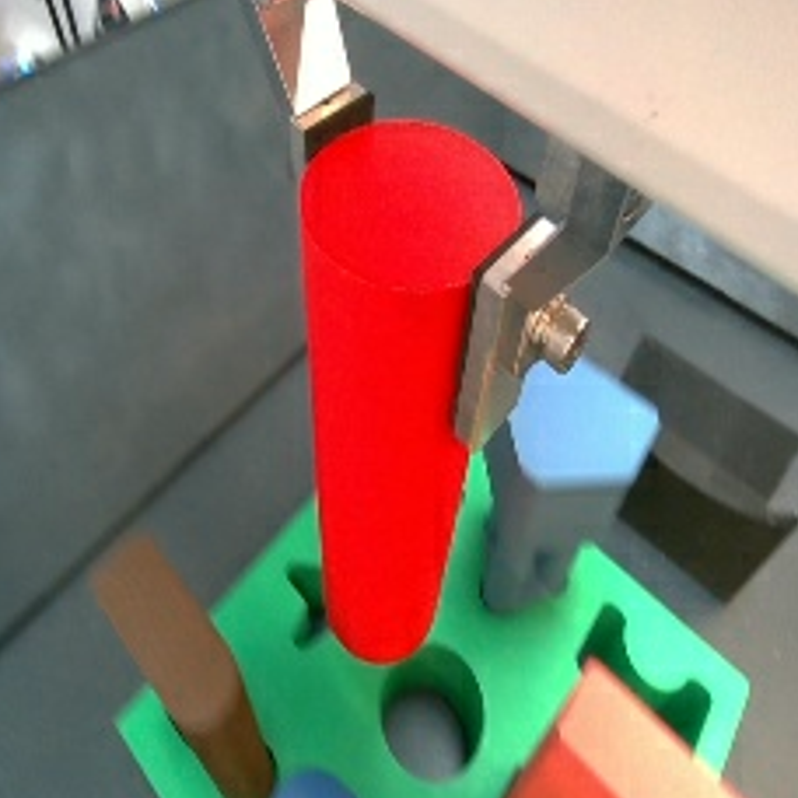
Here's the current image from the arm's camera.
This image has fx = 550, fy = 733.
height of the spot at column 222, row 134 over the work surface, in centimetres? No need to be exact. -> Its height is 11 cm.
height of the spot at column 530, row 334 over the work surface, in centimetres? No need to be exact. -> It's 25 cm up.
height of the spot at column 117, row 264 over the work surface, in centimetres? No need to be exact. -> It's 9 cm up.
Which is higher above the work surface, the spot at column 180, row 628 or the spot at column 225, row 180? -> It's the spot at column 180, row 628.
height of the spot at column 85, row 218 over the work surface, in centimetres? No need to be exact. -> Its height is 11 cm.
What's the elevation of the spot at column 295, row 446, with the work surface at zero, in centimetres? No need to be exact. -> It's 0 cm up.
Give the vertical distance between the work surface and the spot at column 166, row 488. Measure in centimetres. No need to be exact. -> It's 0 cm up.
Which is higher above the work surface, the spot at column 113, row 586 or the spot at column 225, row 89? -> It's the spot at column 113, row 586.
